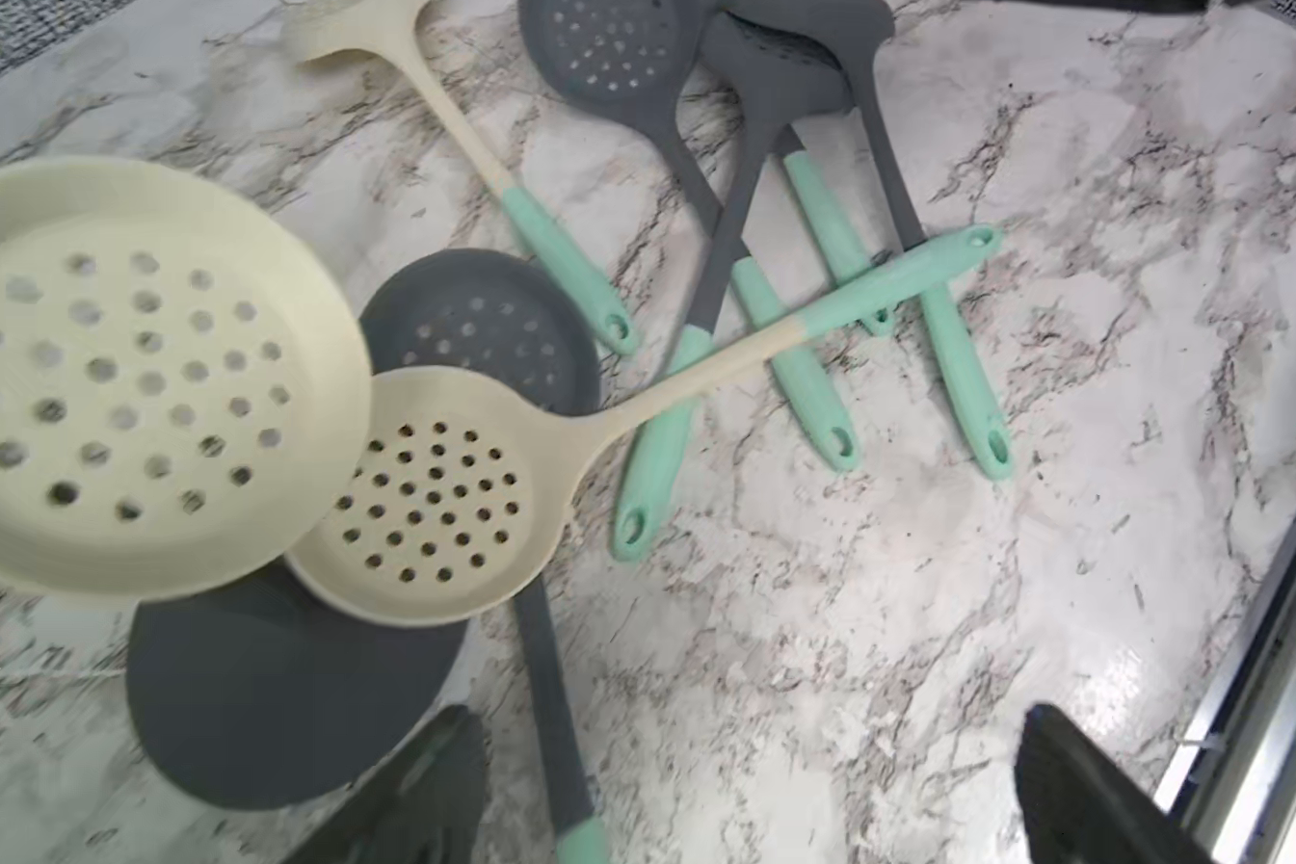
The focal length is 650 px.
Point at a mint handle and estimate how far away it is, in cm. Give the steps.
Position in the image: (615, 319)
Endpoints: (511, 189), (634, 350)
Size in the image = √((634 − 511)² + (350 − 189)²) = 203 px
Physical size ≈ 10.4 cm
Distance = focal length × physical size / size in the image = 650 × 10.4 / 203 = 33.3 cm
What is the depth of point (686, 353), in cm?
29.8
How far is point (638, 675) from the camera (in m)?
0.26
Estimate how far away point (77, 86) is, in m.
0.39
